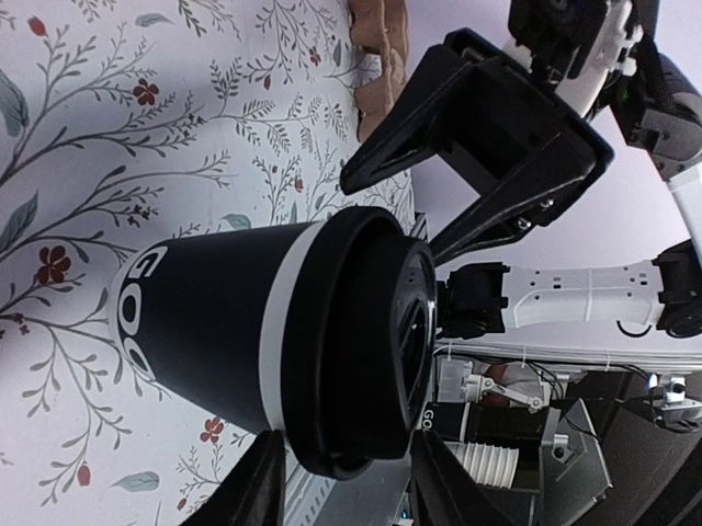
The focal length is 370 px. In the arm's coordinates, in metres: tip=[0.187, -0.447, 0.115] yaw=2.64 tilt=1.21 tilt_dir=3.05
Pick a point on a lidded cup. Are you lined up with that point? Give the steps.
Lidded cup: pixel (219, 329)
Going straight down, the gripper lands at: (349, 446)
Error right in the picture ≈ -0.010 m
Error up in the picture ≈ 0.033 m
Picture right, in the arm's axes = (cos(yaw), sin(yaw)) = (cos(2.64), sin(2.64)) = (-0.877, 0.481)
Picture up, in the arm's axes = (-sin(yaw), cos(yaw)) = (-0.481, -0.877)
Move = error right * picture right + error up * picture up = -0.010 * (-0.877, 0.481) + 0.033 * (-0.481, -0.877) = (-0.007, -0.034) m
Target = tip + move = (0.187, -0.447) + (-0.007, -0.034) = (0.180, -0.481) m
Distance to move = sqrt((-0.007)^2 + (-0.034)^2) = 0.035 m
Lined up (within 0.02 m)? 0.035 >= 0.02, so no
